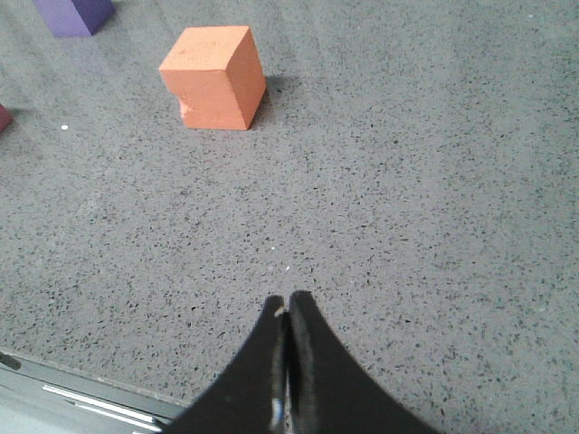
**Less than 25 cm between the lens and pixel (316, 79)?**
No.

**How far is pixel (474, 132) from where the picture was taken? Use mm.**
333 mm.

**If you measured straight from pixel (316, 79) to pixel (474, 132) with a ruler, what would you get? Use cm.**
15.1 cm.

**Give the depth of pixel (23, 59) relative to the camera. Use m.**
0.544 m.

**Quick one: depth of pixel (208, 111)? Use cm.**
37.9 cm.

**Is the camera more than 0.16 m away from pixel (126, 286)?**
Yes.

